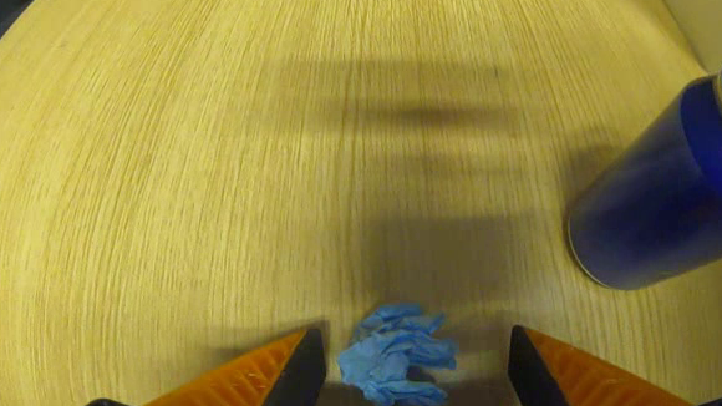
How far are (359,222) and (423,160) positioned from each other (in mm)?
47

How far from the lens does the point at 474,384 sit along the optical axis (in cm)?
14.9

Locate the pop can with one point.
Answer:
(695, 186)

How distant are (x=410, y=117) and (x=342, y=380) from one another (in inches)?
5.72

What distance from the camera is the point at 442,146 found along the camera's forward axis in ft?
0.63

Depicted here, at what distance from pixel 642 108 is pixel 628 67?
0.136ft

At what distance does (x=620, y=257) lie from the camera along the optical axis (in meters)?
0.14

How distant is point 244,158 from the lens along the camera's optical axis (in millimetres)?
192

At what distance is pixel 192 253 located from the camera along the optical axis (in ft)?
0.58

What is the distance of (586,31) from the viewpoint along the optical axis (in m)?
0.23

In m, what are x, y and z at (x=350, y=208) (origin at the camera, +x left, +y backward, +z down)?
(0.005, -0.181, 0.003)

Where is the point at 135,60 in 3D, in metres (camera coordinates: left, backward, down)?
(0.159, -0.225, -0.103)

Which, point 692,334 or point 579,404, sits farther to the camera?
point 692,334

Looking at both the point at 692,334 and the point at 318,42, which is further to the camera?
the point at 318,42

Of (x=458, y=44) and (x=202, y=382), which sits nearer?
(x=202, y=382)

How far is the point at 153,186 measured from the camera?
0.619ft

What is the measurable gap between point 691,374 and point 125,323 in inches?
11.38

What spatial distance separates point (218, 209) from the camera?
0.18 m
